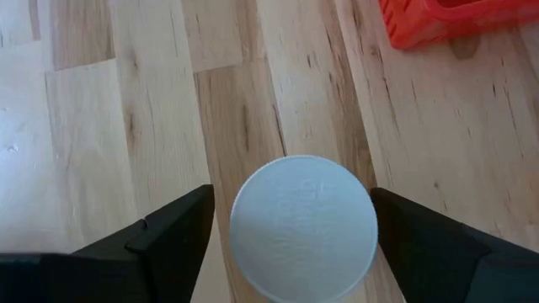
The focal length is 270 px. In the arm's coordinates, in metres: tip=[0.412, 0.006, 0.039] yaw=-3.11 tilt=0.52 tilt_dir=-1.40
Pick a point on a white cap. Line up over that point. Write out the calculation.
White cap: at (304, 226)
Where the gripper would land: (296, 201)
Offset right in the picture ≈ 0.003 m
Offset up in the picture ≈ -0.007 m
Picture right, in the arm's axes = (cos(yaw), sin(yaw)) = (cos(-3.11), sin(-3.11)) = (-1.000, -0.032)
Picture up, in the arm's axes = (-sin(yaw), cos(yaw)) = (0.032, -1.000)
Move = offset right × picture right + offset up × picture up = 0.003 × (-1.000, -0.032) + (-0.007) × (0.032, -1.000) = (-0.003, 0.007) m
Goal = tip + move = (0.412, 0.006) + (-0.003, 0.007) = (0.409, 0.013) m
Distance to move = √((-0.003)² + 0.007²) = 0.008 m
Already lined up (within 0.02 m)? 0.008 < 0.02, so yes
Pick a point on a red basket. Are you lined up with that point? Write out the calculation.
Red basket: at (424, 21)
Where the gripper would land: (296, 201)
Offset right in the picture ≈ 0.055 m
Offset up in the picture ≈ 0.074 m
Picture right, in the arm's axes = (cos(yaw), sin(yaw)) = (cos(-3.11), sin(-3.11)) = (-1.000, -0.032)
Picture up, in the arm's axes = (-sin(yaw), cos(yaw)) = (0.032, -1.000)
Move = offset right × picture right + offset up × picture up = 0.055 × (-1.000, -0.032) + 0.074 × (0.032, -1.000) = (-0.053, -0.076) m
Goal = tip + move = (0.412, 0.006) + (-0.053, -0.076) = (0.359, -0.070) m
Distance to move = √((-0.053)² + (-0.076)²) = 0.093 m
Lined up (within 0.02 m)? 0.093 ≥ 0.02, so no
